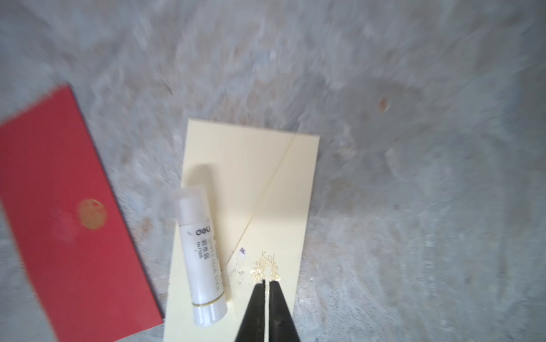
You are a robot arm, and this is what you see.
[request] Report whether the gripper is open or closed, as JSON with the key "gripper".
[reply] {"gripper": "closed"}
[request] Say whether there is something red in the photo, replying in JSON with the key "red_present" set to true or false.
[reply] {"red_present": true}
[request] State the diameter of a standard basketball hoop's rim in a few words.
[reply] 18 inches (about 46 cm)
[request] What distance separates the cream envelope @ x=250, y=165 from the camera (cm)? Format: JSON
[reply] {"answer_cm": 16.0}
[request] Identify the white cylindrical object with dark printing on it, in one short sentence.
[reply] It looks like a glue stick.
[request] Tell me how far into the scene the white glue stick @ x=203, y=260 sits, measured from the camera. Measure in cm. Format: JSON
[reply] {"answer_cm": 14.9}
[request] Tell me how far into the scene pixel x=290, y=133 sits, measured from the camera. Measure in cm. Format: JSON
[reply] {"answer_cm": 16.1}
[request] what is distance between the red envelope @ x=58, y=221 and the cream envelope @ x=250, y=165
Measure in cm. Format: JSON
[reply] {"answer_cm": 19.2}
